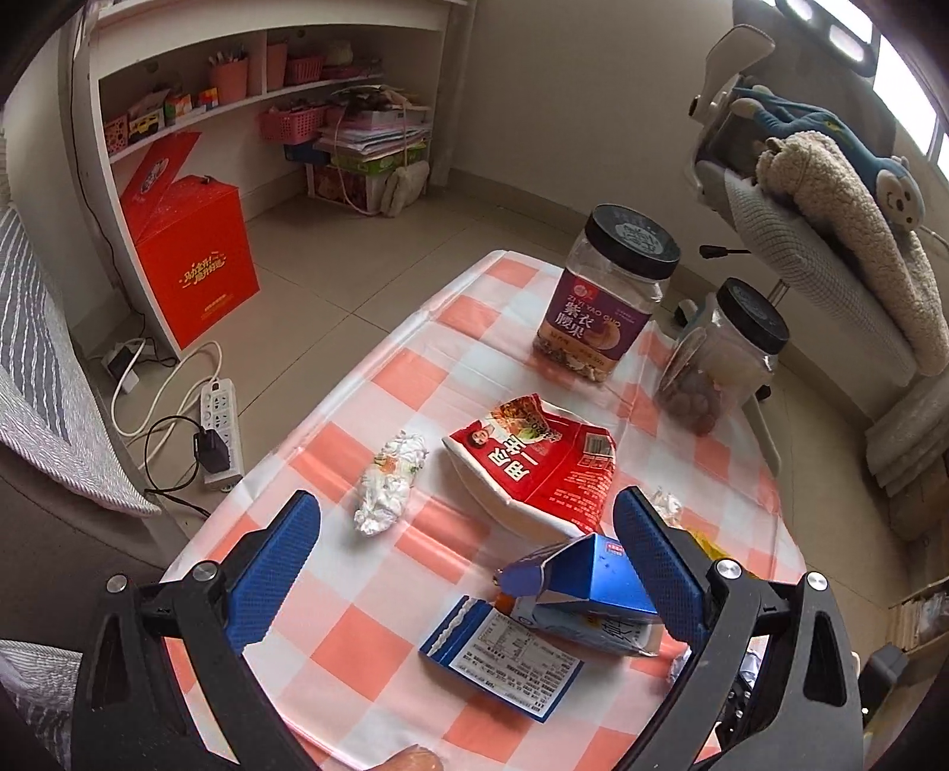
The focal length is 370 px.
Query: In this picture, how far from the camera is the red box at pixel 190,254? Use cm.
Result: About 55 centimetres from the camera.
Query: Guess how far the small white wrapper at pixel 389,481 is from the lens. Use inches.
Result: Its depth is about 10 inches.
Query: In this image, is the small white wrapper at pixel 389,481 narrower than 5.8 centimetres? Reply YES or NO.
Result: YES
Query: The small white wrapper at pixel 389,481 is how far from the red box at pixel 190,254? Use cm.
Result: Approximately 68 centimetres.
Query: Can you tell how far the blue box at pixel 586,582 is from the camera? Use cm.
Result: About 16 centimetres.
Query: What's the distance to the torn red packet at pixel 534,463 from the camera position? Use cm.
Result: The torn red packet at pixel 534,463 sits about 28 centimetres away.
